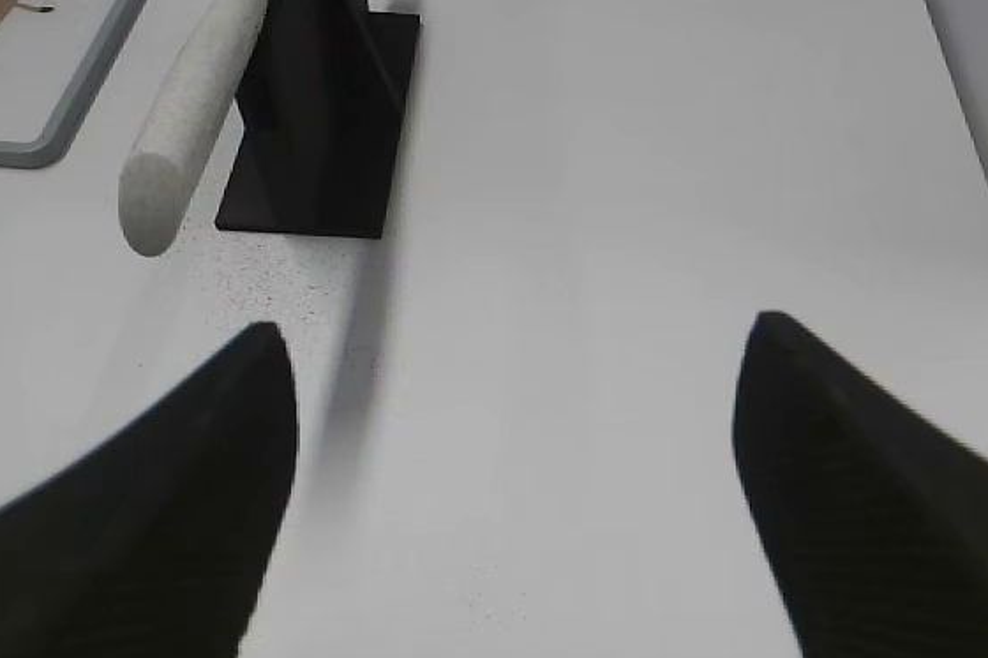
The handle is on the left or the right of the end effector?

left

